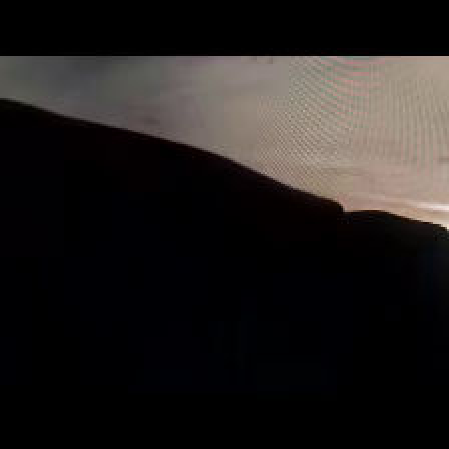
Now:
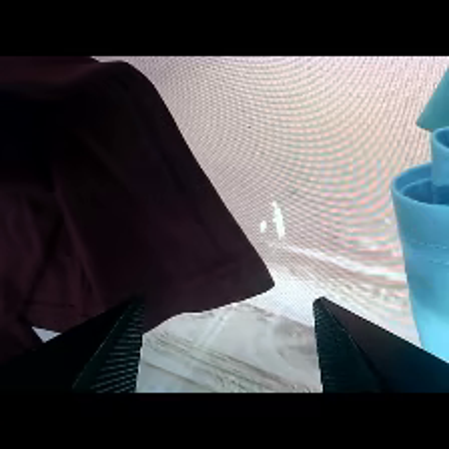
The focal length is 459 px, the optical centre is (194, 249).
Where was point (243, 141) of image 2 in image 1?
out of view
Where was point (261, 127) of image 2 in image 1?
out of view
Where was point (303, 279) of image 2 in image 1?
out of view
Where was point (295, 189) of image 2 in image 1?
out of view
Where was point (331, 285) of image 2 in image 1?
out of view
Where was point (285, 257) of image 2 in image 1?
out of view
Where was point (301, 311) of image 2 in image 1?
out of view
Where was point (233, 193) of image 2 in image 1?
out of view
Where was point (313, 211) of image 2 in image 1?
out of view
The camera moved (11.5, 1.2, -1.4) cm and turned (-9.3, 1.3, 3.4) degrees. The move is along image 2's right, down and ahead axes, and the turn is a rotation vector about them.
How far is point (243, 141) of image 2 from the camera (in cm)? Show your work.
In image 1: out of view, so can't triangulate
Estimated depth ≈ 20.5 cm
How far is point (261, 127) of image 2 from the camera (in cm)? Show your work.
In image 1: out of view, so can't triangulate
Estimated depth ≈ 19.9 cm
